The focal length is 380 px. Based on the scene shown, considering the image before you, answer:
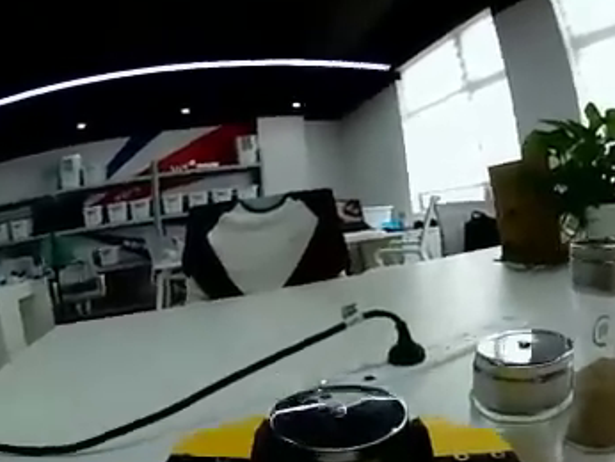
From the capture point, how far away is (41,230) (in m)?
3.96

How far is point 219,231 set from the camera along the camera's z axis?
3.453 ft

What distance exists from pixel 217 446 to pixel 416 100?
4255 mm

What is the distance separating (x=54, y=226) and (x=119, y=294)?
1288 mm

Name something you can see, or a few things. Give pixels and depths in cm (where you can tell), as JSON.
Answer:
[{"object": "potted plant", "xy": [599, 169], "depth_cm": 62.2}, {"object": "black cable", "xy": [173, 404]}, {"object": "short lidded jar", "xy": [523, 379], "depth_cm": 11.3}]

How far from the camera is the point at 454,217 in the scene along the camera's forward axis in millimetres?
1616

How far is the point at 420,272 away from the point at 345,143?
4833 millimetres

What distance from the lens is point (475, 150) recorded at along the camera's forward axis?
311.8cm

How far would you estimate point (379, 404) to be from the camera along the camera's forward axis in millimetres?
110

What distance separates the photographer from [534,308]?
17.41 inches

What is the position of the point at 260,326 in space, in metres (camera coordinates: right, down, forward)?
(-0.077, 0.151, 0.585)

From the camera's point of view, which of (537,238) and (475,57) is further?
(475,57)

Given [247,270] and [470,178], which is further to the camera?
[470,178]

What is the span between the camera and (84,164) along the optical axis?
432.7 cm

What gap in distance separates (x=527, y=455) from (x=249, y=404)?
24.5 cm

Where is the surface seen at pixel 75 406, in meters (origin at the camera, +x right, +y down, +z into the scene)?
(-0.248, 0.174, 0.304)

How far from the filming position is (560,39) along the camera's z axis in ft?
6.45

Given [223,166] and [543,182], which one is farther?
[223,166]
